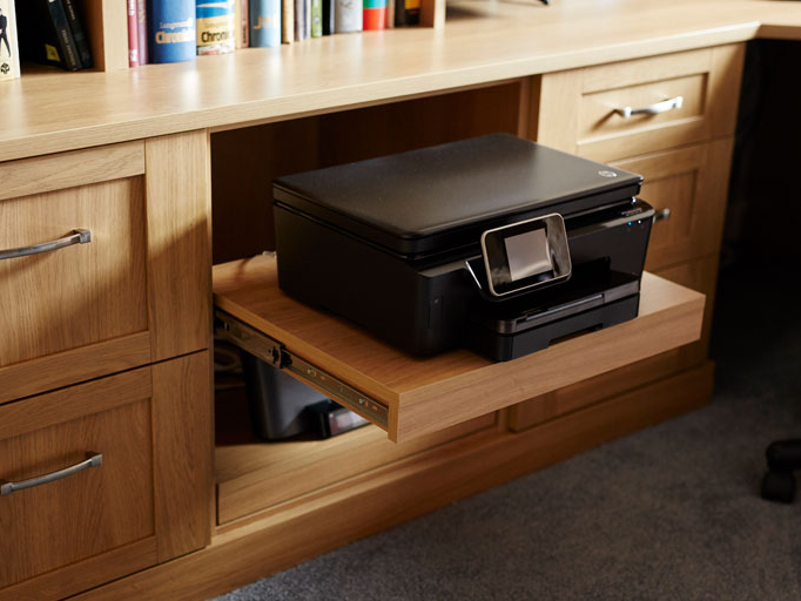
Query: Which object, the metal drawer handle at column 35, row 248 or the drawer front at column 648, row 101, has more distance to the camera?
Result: the drawer front
